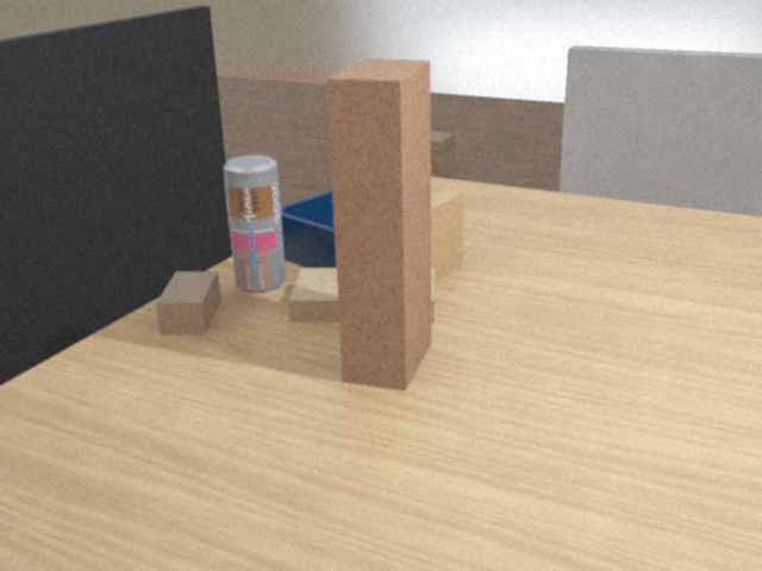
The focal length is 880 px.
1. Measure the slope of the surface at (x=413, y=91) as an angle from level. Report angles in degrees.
90°.
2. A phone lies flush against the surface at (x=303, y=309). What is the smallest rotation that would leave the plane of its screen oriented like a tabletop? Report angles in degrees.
90°.
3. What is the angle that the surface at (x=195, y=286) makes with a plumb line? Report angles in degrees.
90°.
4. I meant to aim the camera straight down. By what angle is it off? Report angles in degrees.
66°.
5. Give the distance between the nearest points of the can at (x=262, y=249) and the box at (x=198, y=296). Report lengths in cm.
2.8 cm.
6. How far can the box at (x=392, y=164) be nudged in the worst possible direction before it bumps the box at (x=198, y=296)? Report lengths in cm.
15.5 cm.
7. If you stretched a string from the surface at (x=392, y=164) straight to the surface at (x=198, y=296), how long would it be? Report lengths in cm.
27.1 cm.
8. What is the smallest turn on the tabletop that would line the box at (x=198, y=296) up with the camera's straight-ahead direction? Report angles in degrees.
2°.
